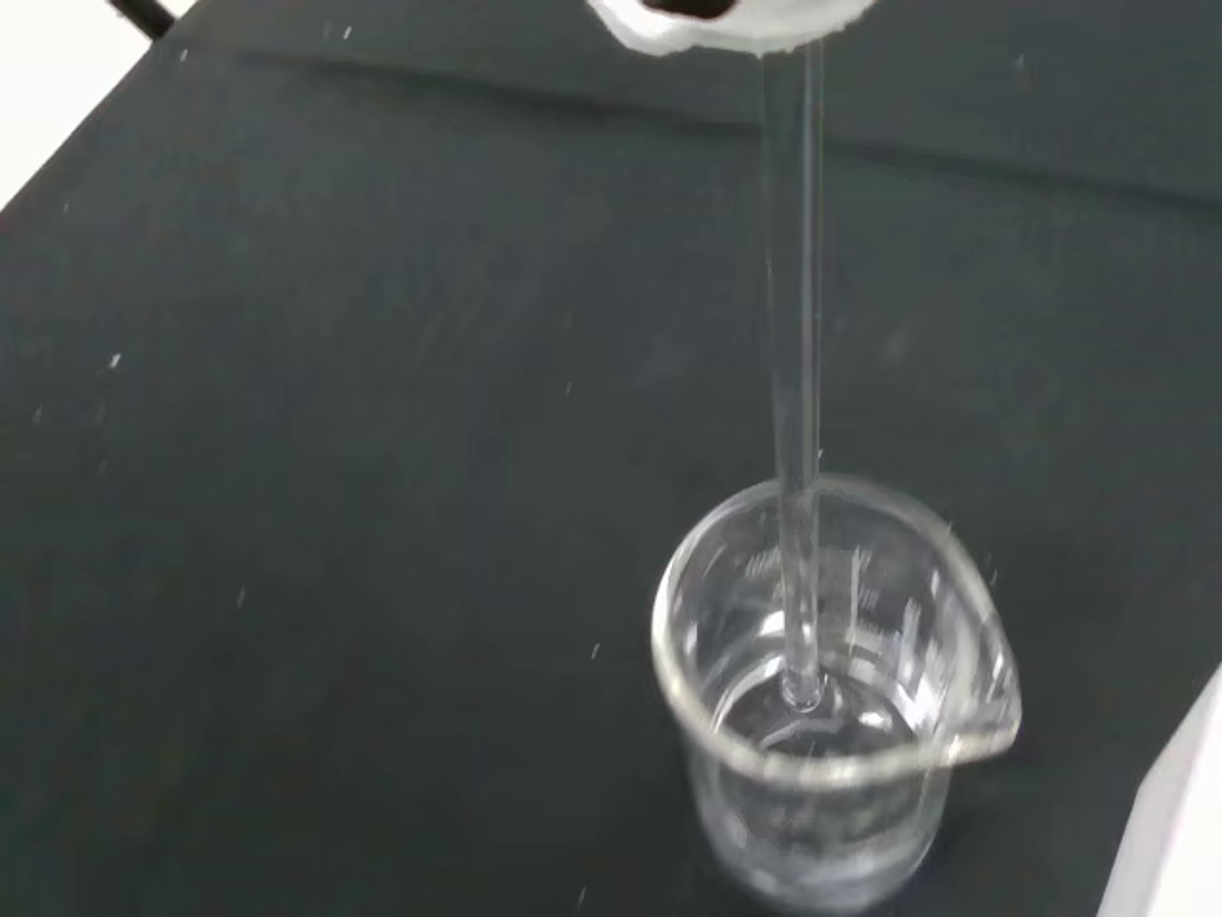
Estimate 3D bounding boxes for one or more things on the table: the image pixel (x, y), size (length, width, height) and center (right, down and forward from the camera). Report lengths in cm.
- clear glass beaker: [833, 810], [7.2, 6.7, 9.9], [4.9, 6.2, 28.2] cm

